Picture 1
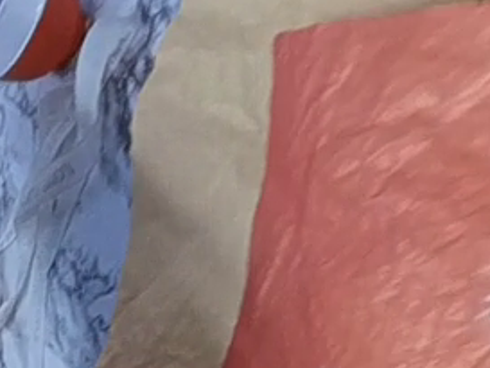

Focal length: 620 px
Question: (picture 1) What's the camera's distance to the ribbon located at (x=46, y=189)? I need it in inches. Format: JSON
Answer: {"value_in": 18.9}

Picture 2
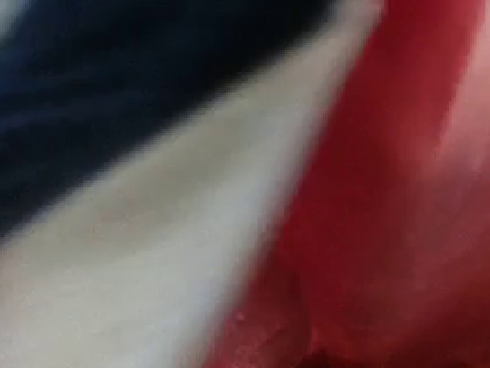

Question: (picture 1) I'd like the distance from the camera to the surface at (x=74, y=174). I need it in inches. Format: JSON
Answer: {"value_in": 17.9}

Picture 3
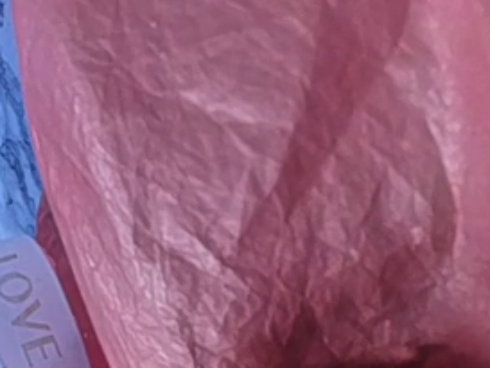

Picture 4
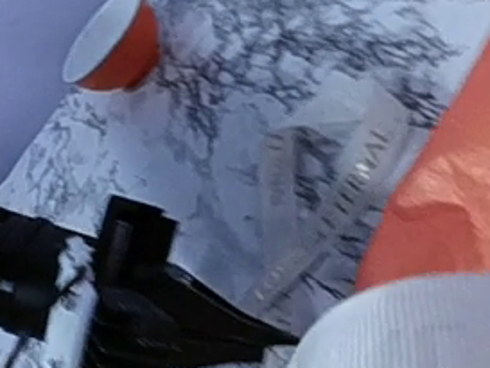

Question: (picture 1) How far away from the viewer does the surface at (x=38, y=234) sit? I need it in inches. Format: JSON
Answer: {"value_in": 18.4}

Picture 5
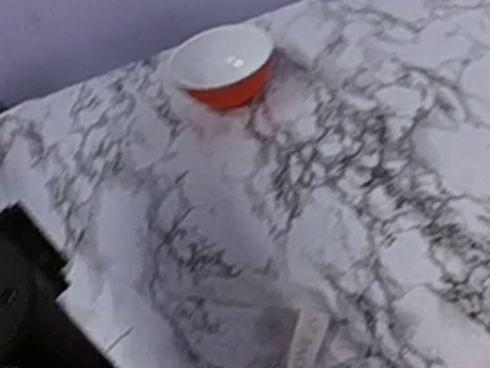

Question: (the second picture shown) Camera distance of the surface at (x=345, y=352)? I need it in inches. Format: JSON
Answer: {"value_in": 3.7}

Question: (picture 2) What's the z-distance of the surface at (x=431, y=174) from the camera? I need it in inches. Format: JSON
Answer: {"value_in": 3.2}

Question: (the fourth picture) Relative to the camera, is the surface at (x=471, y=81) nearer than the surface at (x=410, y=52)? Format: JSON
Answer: {"value": true}

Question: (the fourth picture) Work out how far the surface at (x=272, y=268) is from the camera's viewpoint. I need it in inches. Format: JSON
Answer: {"value_in": 13.4}

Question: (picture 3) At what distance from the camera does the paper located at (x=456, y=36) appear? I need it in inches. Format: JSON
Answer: {"value_in": 3.0}

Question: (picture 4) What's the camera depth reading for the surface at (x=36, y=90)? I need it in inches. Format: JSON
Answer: {"value_in": 31.1}

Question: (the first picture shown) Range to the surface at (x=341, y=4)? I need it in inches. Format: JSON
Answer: {"value_in": 12.1}

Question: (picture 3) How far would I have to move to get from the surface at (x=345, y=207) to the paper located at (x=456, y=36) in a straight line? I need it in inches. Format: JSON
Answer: {"value_in": 1.1}

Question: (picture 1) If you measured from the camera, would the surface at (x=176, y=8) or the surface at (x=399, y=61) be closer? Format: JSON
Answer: {"value": "surface at (x=399, y=61)"}

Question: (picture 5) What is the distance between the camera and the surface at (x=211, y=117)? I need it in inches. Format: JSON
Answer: {"value_in": 27.1}

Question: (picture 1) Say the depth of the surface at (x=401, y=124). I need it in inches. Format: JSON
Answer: {"value_in": 8.7}

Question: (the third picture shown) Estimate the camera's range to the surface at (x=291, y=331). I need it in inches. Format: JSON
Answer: {"value_in": 3.8}

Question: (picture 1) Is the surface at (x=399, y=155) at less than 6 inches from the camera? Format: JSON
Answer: {"value": false}

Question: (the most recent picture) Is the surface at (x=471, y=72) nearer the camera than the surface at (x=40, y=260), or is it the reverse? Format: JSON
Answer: {"value": "surface at (x=40, y=260)"}

